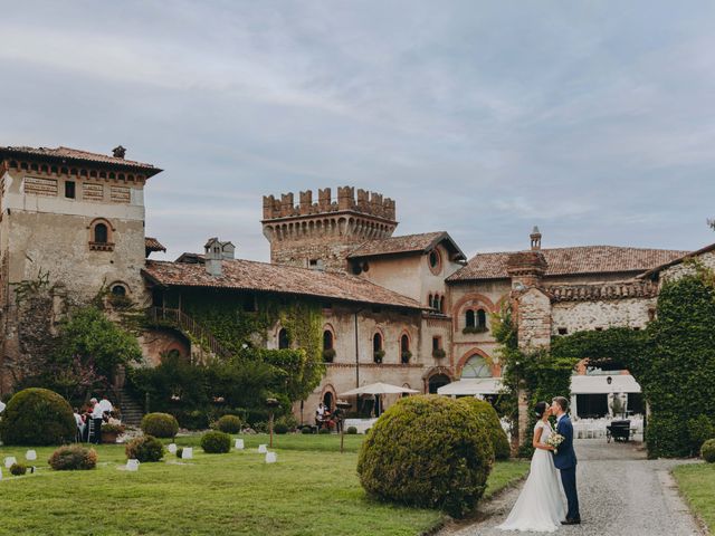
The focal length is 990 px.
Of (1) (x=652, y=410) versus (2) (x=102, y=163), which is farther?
(2) (x=102, y=163)

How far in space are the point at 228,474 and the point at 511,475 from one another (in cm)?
628

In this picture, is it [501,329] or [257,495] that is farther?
[501,329]

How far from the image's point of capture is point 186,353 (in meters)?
42.3

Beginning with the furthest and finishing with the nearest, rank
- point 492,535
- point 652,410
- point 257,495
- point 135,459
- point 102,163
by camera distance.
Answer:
1. point 102,163
2. point 652,410
3. point 135,459
4. point 257,495
5. point 492,535

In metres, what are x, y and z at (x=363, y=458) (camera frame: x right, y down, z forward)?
(0.10, 3.15, 16.38)

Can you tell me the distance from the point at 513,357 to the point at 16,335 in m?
20.9

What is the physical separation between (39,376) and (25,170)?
8233 millimetres

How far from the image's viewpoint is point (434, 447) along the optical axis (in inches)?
620

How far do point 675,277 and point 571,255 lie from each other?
3130cm

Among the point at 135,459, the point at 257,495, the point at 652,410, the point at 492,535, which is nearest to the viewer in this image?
the point at 492,535

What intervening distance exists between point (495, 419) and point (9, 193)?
77.5 feet

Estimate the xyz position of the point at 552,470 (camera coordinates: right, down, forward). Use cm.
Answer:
(301, 313, 1530)

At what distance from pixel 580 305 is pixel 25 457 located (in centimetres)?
1510

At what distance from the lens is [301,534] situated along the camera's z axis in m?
13.4

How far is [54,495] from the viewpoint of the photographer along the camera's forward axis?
16.3 metres

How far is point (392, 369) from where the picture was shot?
53000mm

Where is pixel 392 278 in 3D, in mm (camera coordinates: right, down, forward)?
(2045, 617, 57531)

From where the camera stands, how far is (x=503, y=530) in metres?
14.7

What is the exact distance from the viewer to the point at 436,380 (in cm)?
5712

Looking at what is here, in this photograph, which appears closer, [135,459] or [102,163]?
[135,459]

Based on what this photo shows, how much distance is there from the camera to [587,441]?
117ft

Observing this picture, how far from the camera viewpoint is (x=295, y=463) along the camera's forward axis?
22.7m
